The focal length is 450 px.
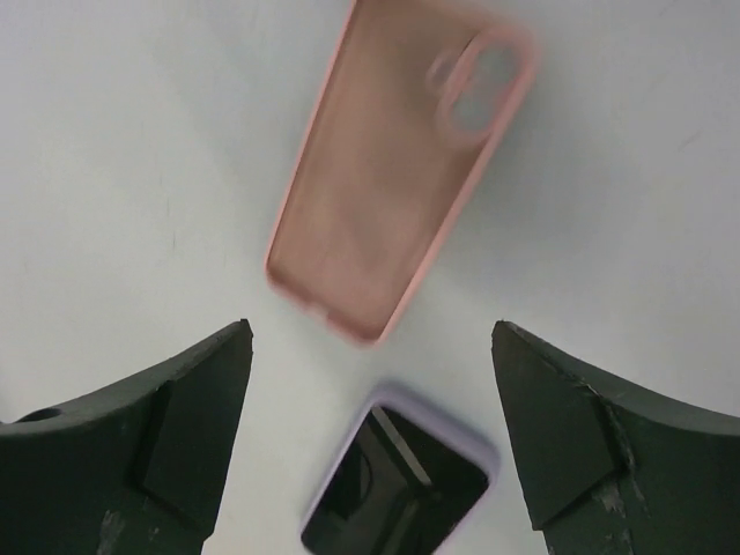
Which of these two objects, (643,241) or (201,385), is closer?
(201,385)

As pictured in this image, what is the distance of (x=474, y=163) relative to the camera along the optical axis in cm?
17.9

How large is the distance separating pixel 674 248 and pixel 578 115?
6.1 cm

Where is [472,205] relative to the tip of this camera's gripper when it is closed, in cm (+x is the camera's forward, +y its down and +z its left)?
(3.9, -4.8, -4.2)

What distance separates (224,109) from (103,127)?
0.296 feet

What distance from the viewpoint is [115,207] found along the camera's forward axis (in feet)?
0.903

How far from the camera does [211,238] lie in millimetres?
253

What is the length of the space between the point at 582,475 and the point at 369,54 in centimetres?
16.4

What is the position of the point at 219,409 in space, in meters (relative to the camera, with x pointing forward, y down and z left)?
(0.119, 0.034, 0.041)

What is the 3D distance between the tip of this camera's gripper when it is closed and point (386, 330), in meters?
0.065

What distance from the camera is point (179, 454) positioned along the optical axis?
3.74 inches

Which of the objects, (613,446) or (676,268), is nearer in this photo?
(613,446)

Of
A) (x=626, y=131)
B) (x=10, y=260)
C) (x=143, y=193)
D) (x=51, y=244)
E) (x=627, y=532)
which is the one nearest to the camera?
(x=627, y=532)

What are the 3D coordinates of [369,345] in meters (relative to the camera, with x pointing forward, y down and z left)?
(0.222, 0.032, 0.003)

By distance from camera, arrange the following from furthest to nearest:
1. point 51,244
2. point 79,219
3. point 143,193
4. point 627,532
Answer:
point 51,244 → point 79,219 → point 143,193 → point 627,532

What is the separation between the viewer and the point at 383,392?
24.0cm

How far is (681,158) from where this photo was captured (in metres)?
0.156

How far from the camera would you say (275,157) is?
0.718 feet

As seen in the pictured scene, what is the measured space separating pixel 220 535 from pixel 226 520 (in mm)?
21

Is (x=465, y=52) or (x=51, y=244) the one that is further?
(x=51, y=244)

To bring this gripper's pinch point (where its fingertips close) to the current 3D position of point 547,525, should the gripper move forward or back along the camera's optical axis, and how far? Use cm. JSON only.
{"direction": "back", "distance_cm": 4.7}

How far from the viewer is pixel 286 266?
0.758 feet

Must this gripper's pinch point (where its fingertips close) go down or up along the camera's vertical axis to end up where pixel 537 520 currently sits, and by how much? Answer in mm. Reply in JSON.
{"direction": "down", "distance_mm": 42}

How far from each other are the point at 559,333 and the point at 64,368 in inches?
14.62

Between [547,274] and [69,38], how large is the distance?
279 millimetres

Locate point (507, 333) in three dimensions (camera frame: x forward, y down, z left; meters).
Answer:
(0.132, 0.015, -0.038)

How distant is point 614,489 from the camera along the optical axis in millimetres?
74
